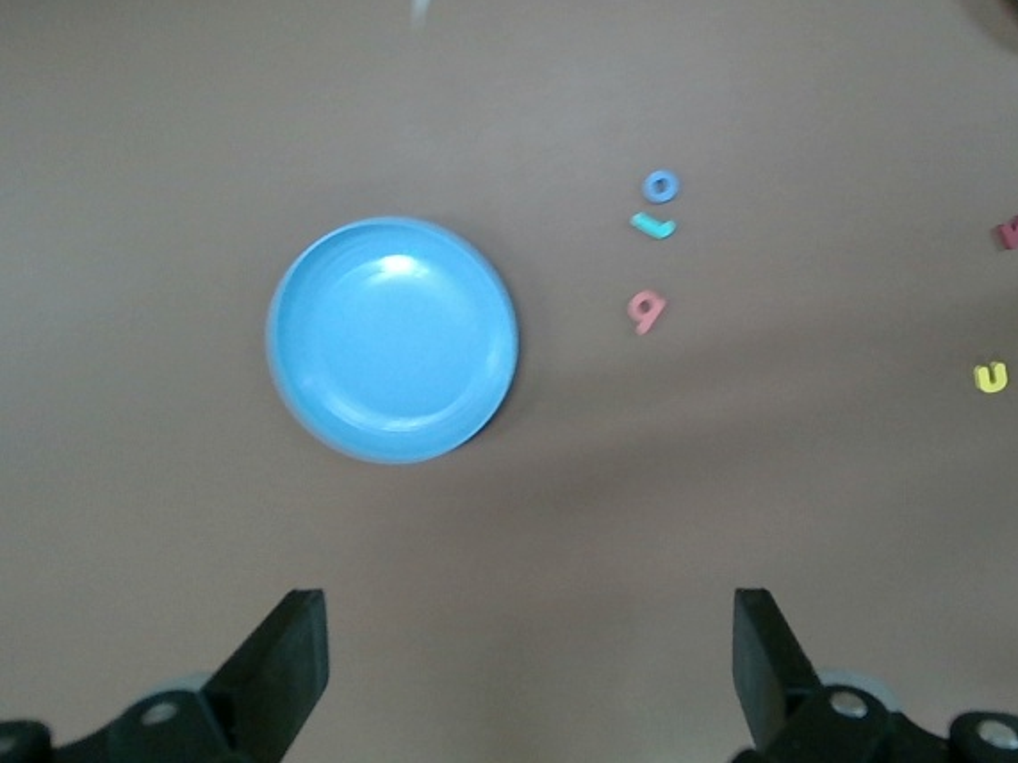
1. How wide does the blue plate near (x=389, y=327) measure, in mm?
198 millimetres
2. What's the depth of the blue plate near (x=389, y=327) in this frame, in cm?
57.1 centimetres
